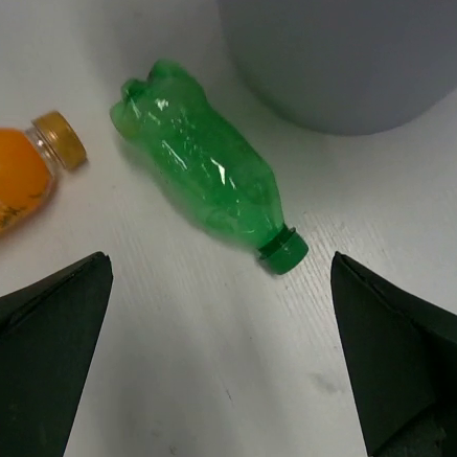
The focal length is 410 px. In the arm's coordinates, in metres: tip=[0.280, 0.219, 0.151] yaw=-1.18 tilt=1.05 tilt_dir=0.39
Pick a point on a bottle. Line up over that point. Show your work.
Bottle: pixel (224, 185)
Where the gripper would land: (230, 273)
Gap right in the picture ≈ -0.003 m
Gap up in the picture ≈ 0.055 m
Picture right, in the arm's axes = (cos(yaw), sin(yaw)) = (cos(-1.18), sin(-1.18)) = (0.381, -0.925)
Picture up, in the arm's axes = (-sin(yaw), cos(yaw)) = (0.925, 0.381)
Move = gap right × picture right + gap up × picture up = -0.003 × (0.381, -0.925) + 0.055 × (0.925, 0.381) = (0.050, 0.024) m
New position = tip + move = (0.280, 0.219) + (0.050, 0.024) = (0.330, 0.243) m
Length of the move = √(0.050² + 0.024²) = 0.055 m
Already lined up (within 0.02 m)? 0.055 ≥ 0.02, so no
